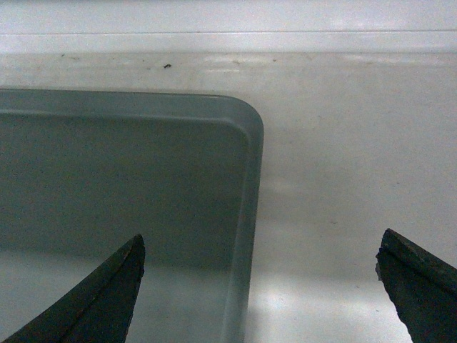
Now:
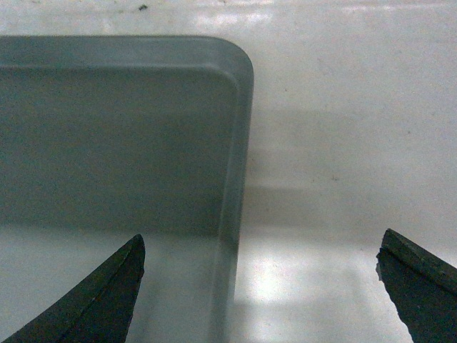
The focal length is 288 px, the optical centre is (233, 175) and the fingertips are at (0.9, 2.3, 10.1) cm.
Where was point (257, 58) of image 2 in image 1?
[266, 114]
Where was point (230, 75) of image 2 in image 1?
[242, 128]
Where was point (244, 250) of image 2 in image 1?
[255, 284]
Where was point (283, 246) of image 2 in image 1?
[288, 282]
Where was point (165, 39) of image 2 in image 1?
[187, 96]
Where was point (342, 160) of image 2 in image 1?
[339, 206]
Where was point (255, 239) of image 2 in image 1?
[264, 274]
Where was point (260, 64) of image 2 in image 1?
[268, 119]
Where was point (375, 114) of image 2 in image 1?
[368, 166]
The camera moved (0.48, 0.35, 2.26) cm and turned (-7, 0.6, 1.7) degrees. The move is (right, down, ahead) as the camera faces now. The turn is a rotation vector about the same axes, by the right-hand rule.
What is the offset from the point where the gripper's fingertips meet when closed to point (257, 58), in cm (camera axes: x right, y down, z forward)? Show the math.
In image 1: (266, 114)
Lens distortion: small
Corrected for the turn = (266, 114) rotated by (7, -0.6, -1.7) degrees = (262, 75)
Parallax in y = 75 - 58 = 17 px
Pixels from centre = 75 - 175 = -100 px
Depth = (focal length × move down - pixels from centre × move ahead) / parallax = (288 × 0.35 - (-100) × 2.26) / 17 = (100.8 - (-226)) / 17 = 326.8 / 17 = 19.2 cm
Right of the camera = (x - centre x) × depth / focal length = (257 - 233) × 19.2 / 288 = 1.6 cm
Down from the camera = (y - centre y) × depth / focal length = (58 - 175) × 19.2 / 288 = -7.8 cm
Offset = (right, down, depth) - fingertips = (1.6, -7.8, 19.2) - (0.9, 2.3, 10.1) = (0.7, -10.1, 9.1) cm
Between the fingers? no
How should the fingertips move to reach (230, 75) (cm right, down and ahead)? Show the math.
In image 1: (242, 128)
Lens distortion: small
Corrected for the turn = (242, 128) rotated by (7, -0.6, -1.7) degrees = (237, 91)
Parallax in y = 91 - 75 = 16 px
Pixels from centre = 91 - 175 = -84 px
Depth = (focal length × move down - pixels from centre × move ahead) / parallax = (288 × 0.35 - (-84) × 2.26) / 16 = (100.8 - (-189.84)) / 16 = 290.64 / 16 = 18.2 cm
Right of the camera = (x - centre x) × depth / focal length = (230 - 233) × 18.2 / 288 = -0.2 cm
Down from the camera = (y - centre y) × depth / focal length = (75 - 175) × 18.2 / 288 = -6.3 cm
Offset = (right, down, depth) - fingertips = (-0.2, -6.3, 18.2) - (0.9, 2.3, 10.1) = (-1.1, -8.6, 8.1) cm
Between the fingers? no
